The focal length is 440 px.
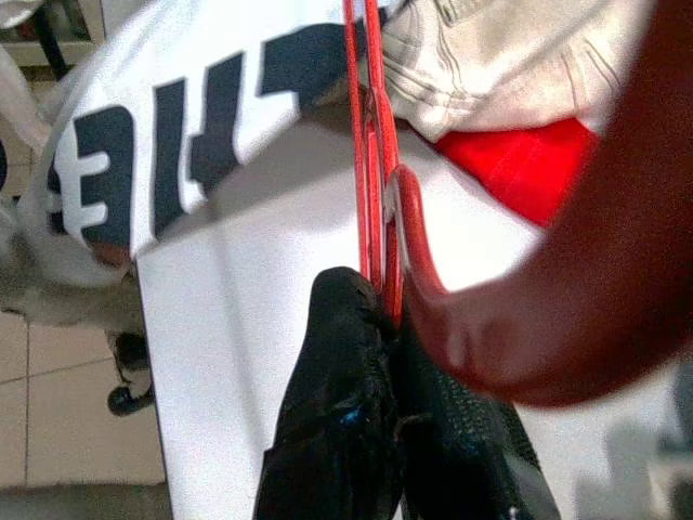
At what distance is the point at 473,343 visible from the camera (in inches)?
2.69

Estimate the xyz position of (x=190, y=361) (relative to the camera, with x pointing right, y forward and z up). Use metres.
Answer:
(-0.071, 0.204, -0.049)

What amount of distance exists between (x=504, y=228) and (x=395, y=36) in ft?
0.44

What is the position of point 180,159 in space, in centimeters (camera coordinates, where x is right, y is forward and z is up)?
(-8.5, 23.0, 5.0)

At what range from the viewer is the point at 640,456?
0.22 m

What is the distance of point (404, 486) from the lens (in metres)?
0.06

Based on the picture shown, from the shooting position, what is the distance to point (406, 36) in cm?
22.5

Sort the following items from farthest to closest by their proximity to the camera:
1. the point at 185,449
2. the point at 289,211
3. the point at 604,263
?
the point at 289,211 → the point at 185,449 → the point at 604,263

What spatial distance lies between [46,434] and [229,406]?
84.7cm

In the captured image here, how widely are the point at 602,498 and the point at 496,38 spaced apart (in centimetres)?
24.5

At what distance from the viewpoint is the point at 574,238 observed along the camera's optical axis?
6.3 cm

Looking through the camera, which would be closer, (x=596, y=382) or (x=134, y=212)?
(x=596, y=382)

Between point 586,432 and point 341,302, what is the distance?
0.20 metres

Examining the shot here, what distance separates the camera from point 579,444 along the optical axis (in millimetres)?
217

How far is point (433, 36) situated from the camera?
231 millimetres

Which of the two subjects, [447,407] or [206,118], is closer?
[447,407]

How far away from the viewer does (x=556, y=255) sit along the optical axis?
64 mm
